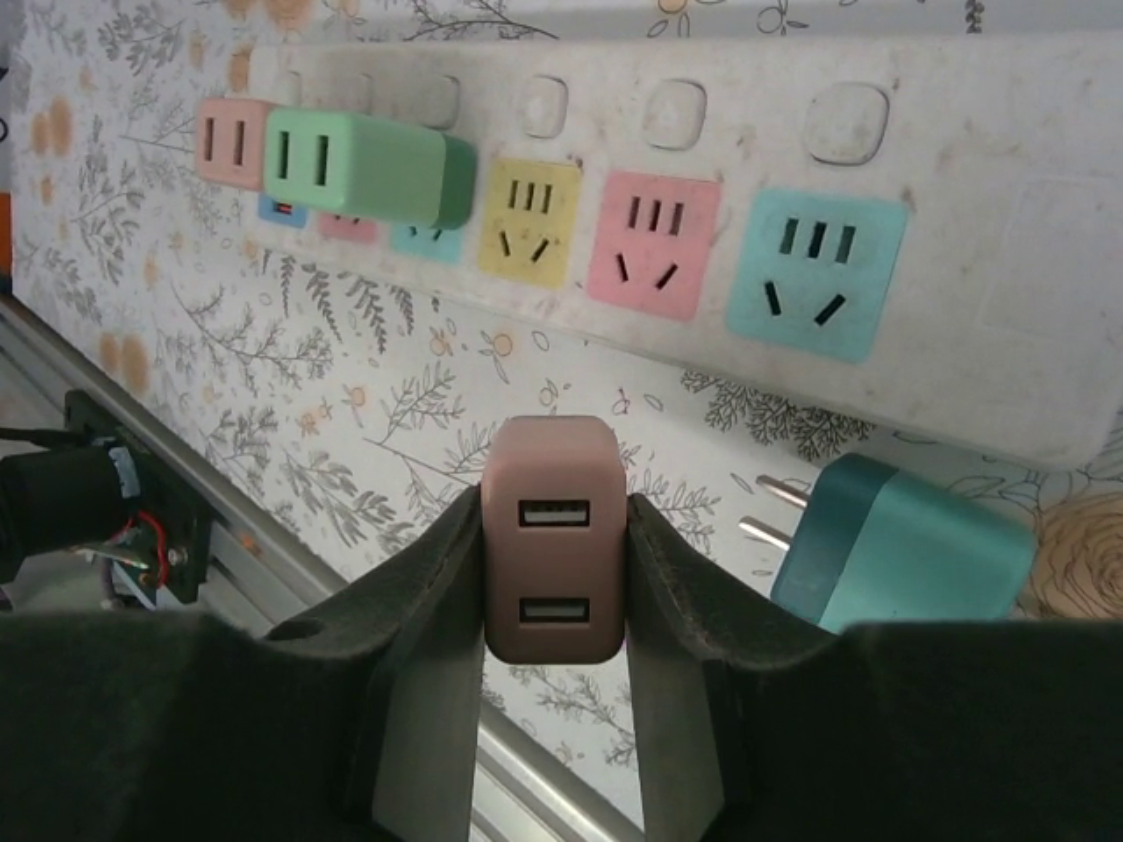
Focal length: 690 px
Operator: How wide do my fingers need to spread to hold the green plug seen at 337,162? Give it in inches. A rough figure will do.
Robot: around 1 inch
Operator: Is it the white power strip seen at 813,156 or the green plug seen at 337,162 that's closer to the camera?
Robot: the white power strip
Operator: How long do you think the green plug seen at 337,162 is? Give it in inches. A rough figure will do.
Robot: around 2 inches
